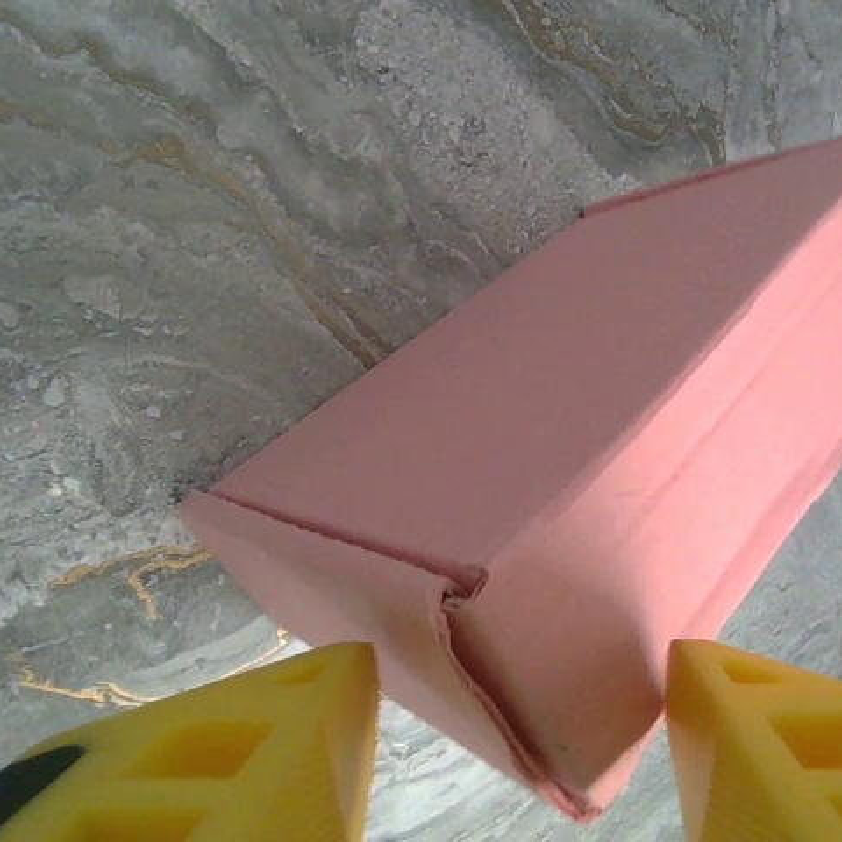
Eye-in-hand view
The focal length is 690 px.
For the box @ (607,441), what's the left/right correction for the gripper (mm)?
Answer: That's 12 millimetres right.
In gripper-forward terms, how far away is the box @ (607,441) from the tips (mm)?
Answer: 13 millimetres forward.
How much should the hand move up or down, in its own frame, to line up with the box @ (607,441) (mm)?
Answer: Shift 30 millimetres up.
